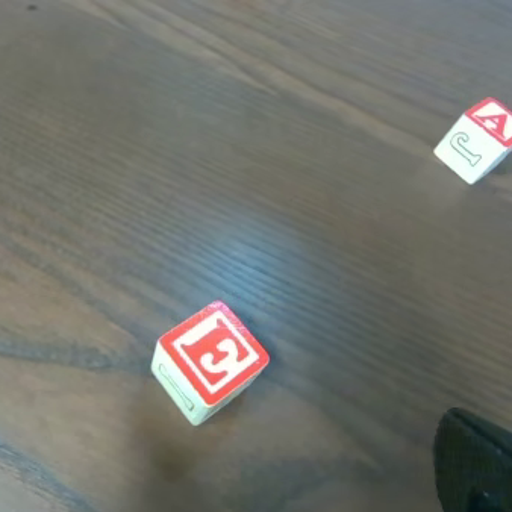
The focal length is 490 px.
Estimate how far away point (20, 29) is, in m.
0.29
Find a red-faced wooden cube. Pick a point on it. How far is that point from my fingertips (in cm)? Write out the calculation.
Where the fingertips would meet: pixel (186, 450), depth ≈ 9.5 cm
Red-faced wooden cube: pixel (211, 361), depth ≈ 17.2 cm
Forward = object depth - fingertip depth = 17.2 - 9.5 = 7.7 cm
Right of the fingertips ≈ 0.8 cm
Down from the fingertips ≈ -0.3 cm
Total distance = √(forward² + right² + down²) = √(7.7² + 0.8² + (-0.3)²) = 7.7 cm
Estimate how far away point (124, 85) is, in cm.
27.9
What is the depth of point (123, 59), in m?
0.29
